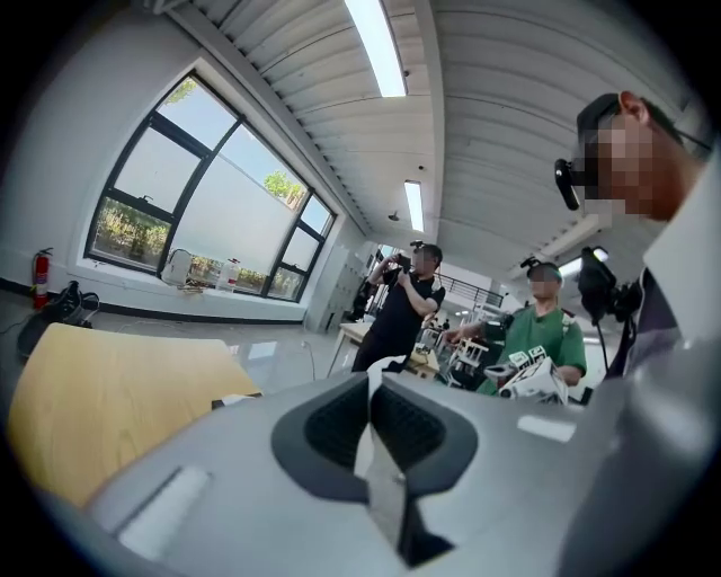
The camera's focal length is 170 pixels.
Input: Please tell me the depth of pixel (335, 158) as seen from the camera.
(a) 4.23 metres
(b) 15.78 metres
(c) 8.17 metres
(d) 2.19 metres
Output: d
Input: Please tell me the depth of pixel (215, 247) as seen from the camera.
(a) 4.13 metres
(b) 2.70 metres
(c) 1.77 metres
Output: c
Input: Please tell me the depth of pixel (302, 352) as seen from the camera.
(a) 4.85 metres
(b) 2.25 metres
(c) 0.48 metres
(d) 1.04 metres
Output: b
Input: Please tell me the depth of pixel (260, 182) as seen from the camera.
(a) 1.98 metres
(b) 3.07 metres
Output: a
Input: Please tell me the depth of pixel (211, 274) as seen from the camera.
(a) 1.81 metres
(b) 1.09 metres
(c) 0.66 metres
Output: a
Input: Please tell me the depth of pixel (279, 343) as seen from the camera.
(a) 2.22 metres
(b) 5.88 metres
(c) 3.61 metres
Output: a
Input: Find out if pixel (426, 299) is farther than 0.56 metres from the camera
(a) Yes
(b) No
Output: a
